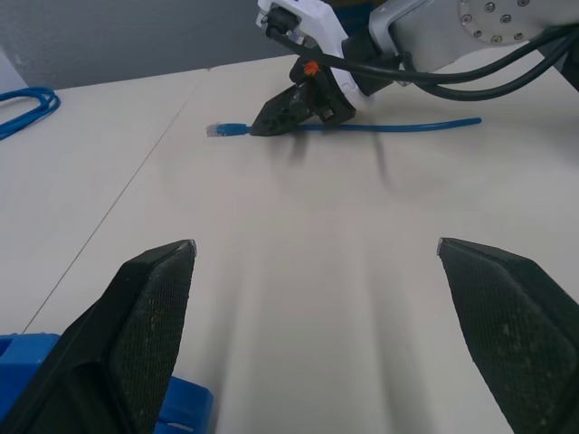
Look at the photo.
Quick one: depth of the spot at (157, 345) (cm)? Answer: 7 cm
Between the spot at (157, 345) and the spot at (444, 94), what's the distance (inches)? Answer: 10 in
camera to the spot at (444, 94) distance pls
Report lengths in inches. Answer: 10 in
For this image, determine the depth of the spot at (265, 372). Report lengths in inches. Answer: 7 in
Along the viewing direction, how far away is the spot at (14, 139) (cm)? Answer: 49 cm
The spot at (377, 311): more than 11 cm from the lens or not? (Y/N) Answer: Y
